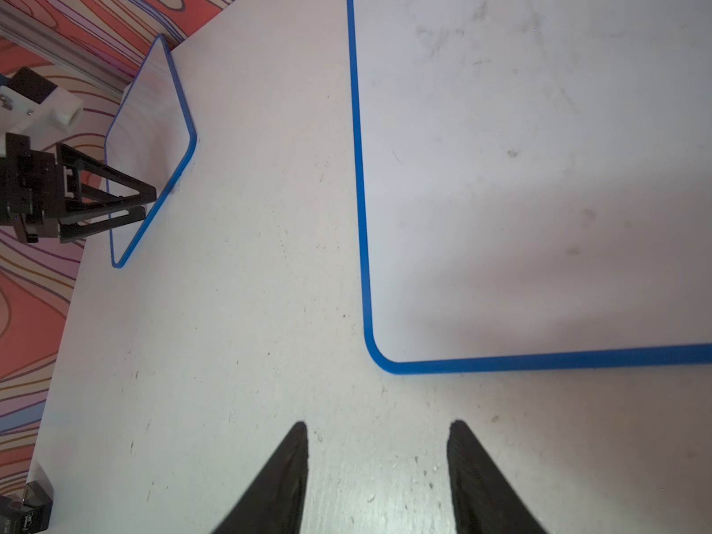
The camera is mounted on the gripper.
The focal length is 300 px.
How far must the arm move sideways so the gripper is aligned with the blue-edged whiteboard located at (590, 145)? No need to be exact. Say it as you would aloud.
=> Nine centimetres to the right
Tell me how far into the scene the blue-edged whiteboard located at (590, 145) sits, measured from the camera. No need to be exact. Say it as you would aloud.
=> Thirteen centimetres
